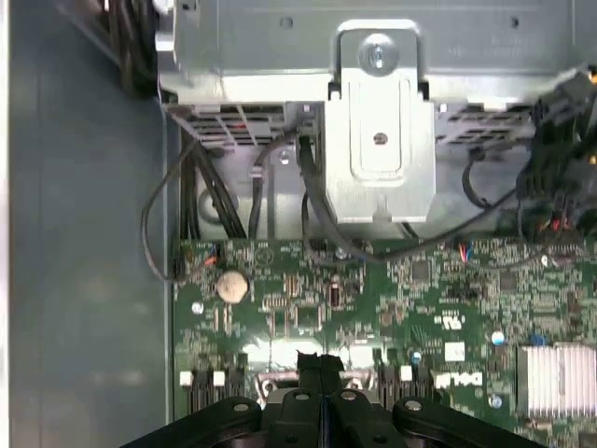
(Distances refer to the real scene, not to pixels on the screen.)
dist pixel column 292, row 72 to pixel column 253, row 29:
2.5 centimetres
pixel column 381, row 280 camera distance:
24.6 centimetres
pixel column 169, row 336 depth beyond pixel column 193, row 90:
7.6 centimetres
